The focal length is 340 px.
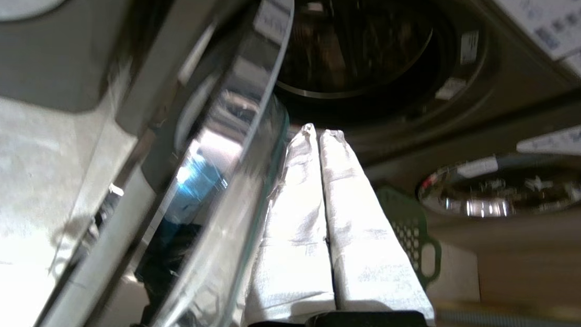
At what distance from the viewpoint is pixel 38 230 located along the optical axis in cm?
80.6

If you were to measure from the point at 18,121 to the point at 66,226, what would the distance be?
28.6 cm

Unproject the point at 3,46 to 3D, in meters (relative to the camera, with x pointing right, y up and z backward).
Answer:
(-0.501, 0.203, -0.586)

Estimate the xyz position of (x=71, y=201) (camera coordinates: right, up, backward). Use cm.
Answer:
(-55.7, -9.5, -85.7)

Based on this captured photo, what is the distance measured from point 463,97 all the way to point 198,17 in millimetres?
541

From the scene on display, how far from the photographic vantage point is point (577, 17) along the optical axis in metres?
0.467

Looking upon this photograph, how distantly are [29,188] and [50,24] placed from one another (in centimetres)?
47.0

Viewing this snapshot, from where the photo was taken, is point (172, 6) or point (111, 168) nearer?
point (172, 6)

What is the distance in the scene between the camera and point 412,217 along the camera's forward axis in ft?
4.025

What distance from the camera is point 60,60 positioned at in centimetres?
62.4

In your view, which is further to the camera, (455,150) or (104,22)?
(455,150)

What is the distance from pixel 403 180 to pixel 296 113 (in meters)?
0.467

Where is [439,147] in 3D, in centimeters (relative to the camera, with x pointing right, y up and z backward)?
(38.6, 4.3, -89.3)

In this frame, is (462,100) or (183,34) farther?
(462,100)

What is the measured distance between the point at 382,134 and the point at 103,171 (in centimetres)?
75.1

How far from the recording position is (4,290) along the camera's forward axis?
2.449 feet

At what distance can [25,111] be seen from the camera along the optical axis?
0.839m

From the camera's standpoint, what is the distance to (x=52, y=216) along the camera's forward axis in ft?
2.711

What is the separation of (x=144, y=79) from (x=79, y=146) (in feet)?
1.188

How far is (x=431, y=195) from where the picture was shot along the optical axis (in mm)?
1148

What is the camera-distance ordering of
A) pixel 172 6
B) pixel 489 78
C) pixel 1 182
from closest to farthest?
pixel 172 6, pixel 489 78, pixel 1 182

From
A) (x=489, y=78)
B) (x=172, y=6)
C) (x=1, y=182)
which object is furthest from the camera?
(x=1, y=182)

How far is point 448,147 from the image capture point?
0.885m
